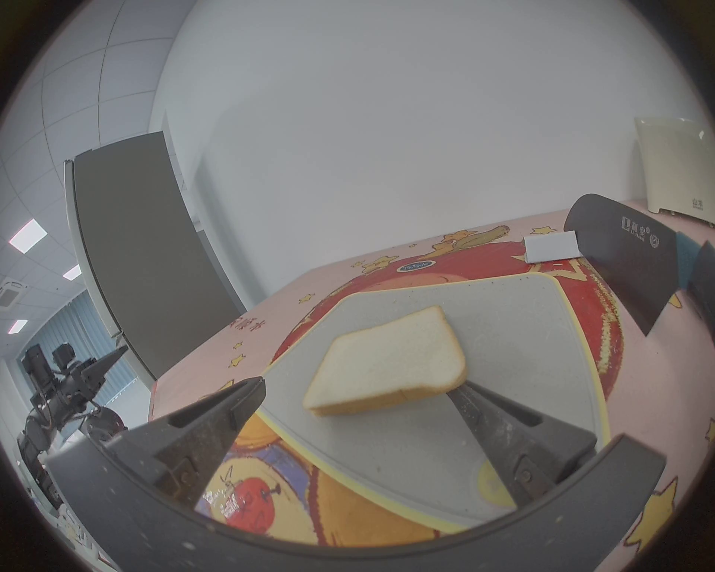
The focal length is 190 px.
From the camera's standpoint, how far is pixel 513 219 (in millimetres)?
298

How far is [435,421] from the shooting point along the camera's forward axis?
0.080m

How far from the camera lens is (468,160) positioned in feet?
0.955

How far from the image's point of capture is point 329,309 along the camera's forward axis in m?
0.278

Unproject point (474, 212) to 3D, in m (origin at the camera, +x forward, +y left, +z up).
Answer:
(0.335, -0.234, 0.146)

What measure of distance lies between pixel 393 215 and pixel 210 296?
2.455 ft

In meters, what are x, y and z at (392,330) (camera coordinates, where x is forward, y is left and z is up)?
(0.146, -0.027, -0.035)

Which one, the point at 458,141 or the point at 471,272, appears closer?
the point at 471,272

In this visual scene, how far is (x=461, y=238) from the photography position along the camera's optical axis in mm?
321

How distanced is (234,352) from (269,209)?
52.0cm

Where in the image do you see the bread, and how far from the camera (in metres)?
(386, 361), 0.120 metres

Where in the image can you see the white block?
(551, 245)

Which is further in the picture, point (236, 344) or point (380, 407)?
point (236, 344)

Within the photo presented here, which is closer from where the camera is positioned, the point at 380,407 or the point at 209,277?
the point at 380,407

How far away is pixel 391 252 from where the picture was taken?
0.425 metres

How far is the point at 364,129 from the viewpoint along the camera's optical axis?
1.160ft

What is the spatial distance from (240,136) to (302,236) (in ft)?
1.488

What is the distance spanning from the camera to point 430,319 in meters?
0.139

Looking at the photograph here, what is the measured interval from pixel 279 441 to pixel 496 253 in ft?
0.966
